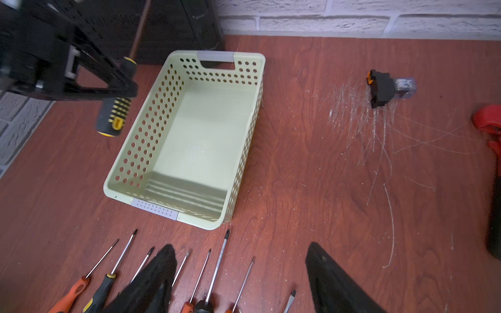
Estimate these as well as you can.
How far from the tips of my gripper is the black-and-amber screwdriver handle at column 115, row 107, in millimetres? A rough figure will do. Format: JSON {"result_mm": 245}
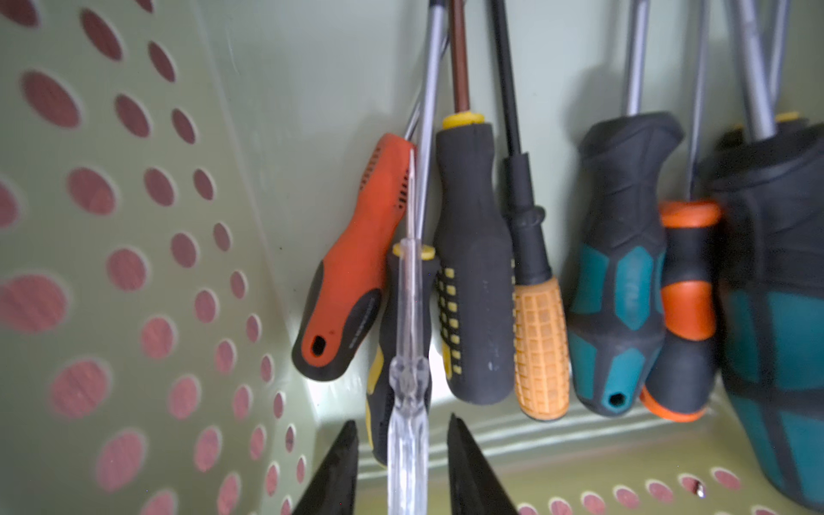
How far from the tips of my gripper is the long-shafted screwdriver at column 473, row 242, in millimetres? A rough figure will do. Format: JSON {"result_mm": 61}
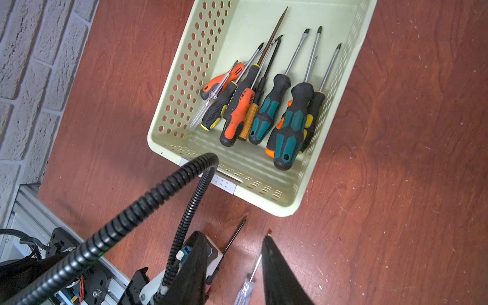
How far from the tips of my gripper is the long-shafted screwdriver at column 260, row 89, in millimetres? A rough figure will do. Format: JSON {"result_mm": 223}
